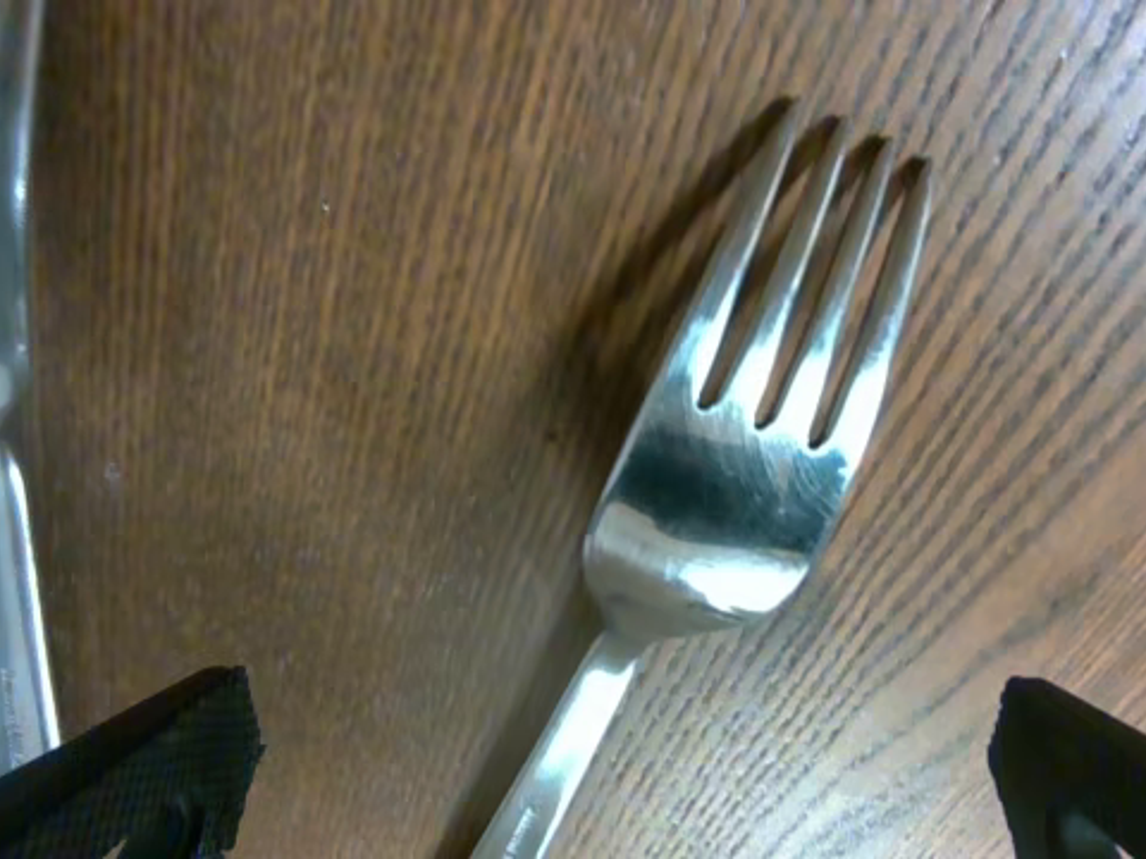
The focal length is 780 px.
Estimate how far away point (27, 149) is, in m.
0.087
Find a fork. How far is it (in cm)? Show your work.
Location: (729, 485)
Endpoints: (615, 468), (817, 560)
Apparent size = √((817 − 615)² + (560 − 468)²) = 222 px
Real size ≈ 2.7 cm
Distance = focal length × real size / apparent size = 780 × 2.7 / 222 = 9.5 cm
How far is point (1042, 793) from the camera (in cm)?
8.4
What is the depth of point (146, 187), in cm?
8.9
